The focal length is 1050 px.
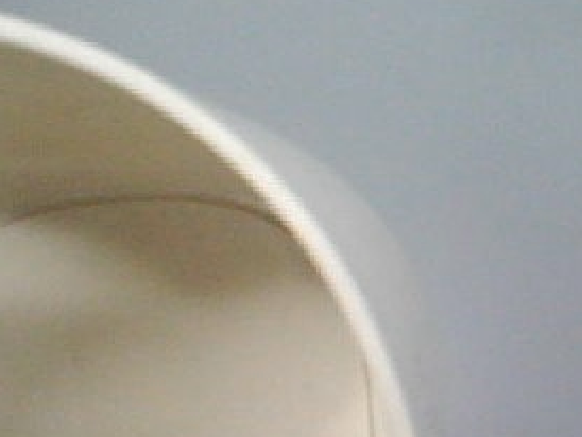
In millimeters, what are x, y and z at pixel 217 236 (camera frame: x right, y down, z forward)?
(-12, 3, 177)

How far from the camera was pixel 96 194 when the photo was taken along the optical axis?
17.4cm

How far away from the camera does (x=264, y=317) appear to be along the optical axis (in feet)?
0.588

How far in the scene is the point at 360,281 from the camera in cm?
20.6

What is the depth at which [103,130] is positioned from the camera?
6.33 inches

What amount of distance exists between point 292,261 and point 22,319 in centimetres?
4.6

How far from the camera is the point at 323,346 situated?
176 millimetres

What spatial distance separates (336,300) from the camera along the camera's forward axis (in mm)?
180

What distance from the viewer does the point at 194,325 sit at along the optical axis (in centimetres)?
18.3

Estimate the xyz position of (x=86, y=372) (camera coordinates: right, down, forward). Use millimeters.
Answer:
(-34, 26, 185)

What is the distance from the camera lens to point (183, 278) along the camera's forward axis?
0.596ft

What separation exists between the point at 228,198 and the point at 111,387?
0.130 ft

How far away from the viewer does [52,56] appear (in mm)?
144

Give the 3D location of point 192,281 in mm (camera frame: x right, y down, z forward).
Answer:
(-16, 11, 182)

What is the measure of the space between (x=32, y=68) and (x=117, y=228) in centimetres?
3.8
